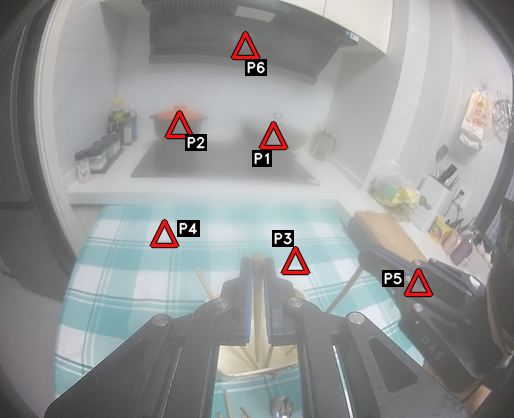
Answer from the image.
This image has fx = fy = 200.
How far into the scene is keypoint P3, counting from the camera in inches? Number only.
20
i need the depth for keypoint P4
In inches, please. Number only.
20
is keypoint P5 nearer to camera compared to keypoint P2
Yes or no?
yes
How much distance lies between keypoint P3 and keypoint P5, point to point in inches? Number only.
17
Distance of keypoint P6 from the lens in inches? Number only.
26
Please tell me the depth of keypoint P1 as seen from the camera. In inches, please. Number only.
28
